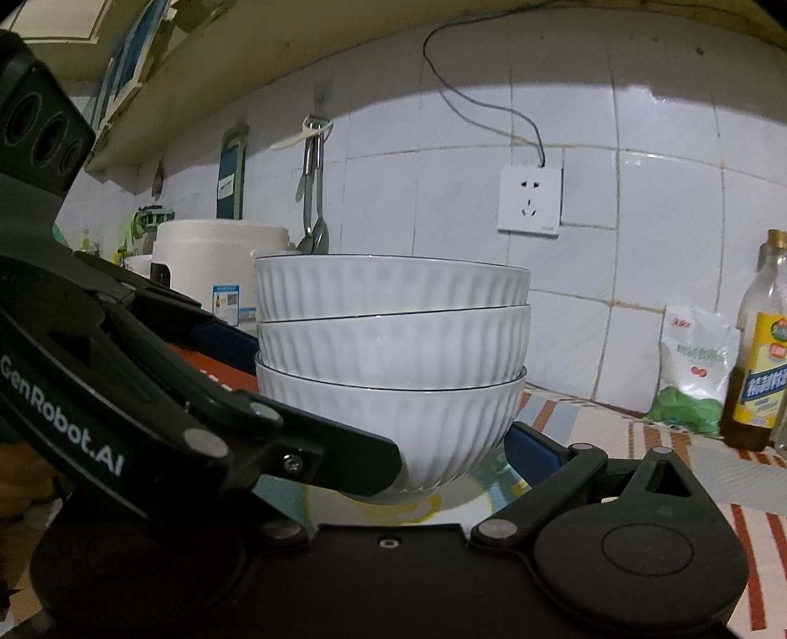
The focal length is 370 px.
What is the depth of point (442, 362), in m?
0.096
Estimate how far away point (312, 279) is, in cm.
9.4
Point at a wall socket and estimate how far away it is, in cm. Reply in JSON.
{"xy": [531, 191], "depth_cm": 43.6}
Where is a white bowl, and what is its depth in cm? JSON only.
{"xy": [473, 347], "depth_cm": 9.8}
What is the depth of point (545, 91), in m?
0.391
